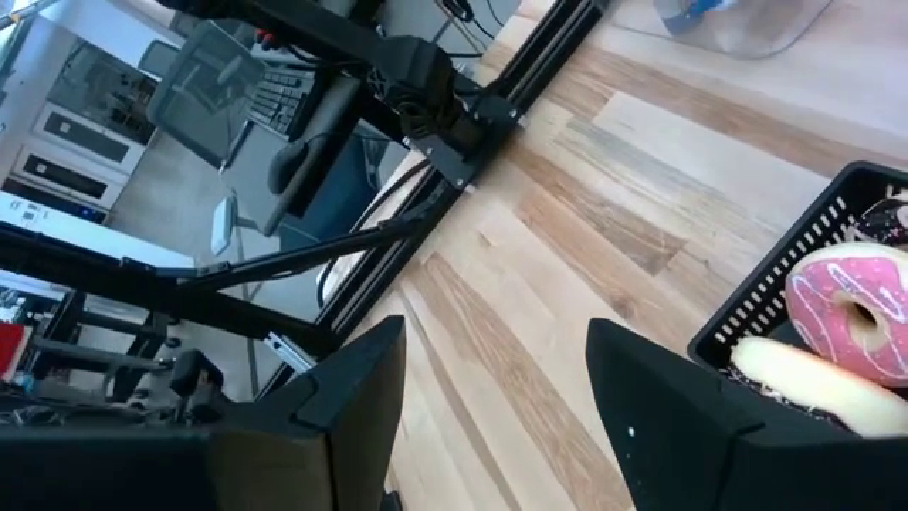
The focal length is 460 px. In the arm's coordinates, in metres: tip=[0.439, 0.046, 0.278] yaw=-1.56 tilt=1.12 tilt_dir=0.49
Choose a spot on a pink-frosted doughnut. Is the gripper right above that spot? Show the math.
Pink-frosted doughnut: at (847, 304)
Where the gripper would land: (792, 468)
Error right in the image ≈ 0.063 m
Error up in the image ≈ 0.074 m
Image right, in the arm's axes = (cos(yaw), sin(yaw)) = (cos(-1.56), sin(-1.56)) = (0.011, -1.000)
Image up, in the arm's axes = (-sin(yaw), cos(yaw)) = (1.000, 0.011)
Move = error right * image right + error up * image up = 0.063 * (0.011, -1.000) + 0.074 * (1.000, 0.011) = (0.075, -0.062) m
New position = tip + move = (0.439, 0.046) + (0.075, -0.062) = (0.514, -0.016) m
Distance to move = sqrt(0.075^2 + (-0.062)^2) = 0.097 m
Lined up (within 0.02 m)? 0.097 >= 0.02, so no
